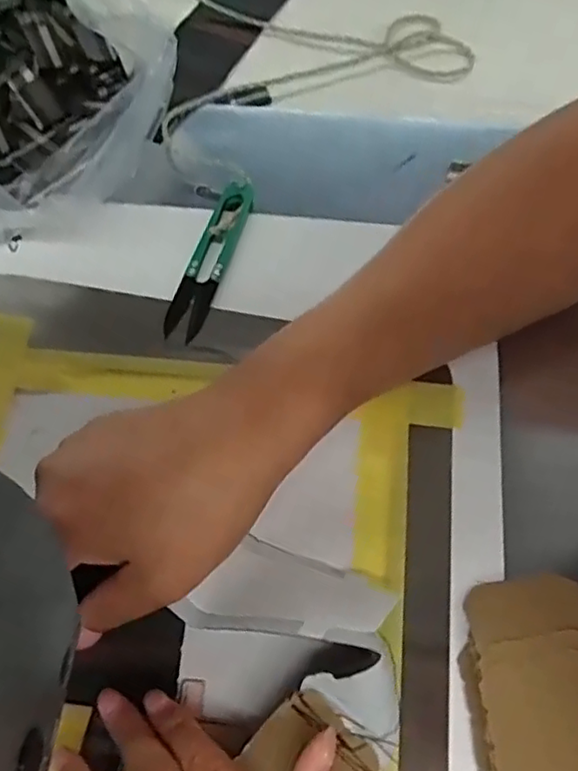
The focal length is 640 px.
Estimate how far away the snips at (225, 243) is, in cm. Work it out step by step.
Endpoints: (237, 182), (167, 338)
Real size ~ 9.6 cm
Size in pixels = sqrt((237 - 167)**2 + (338 - 182)**2) = 171 px
Depth = focal length * real size / size in pixels = 640 * 9.6 / 171 = 35.9 cm
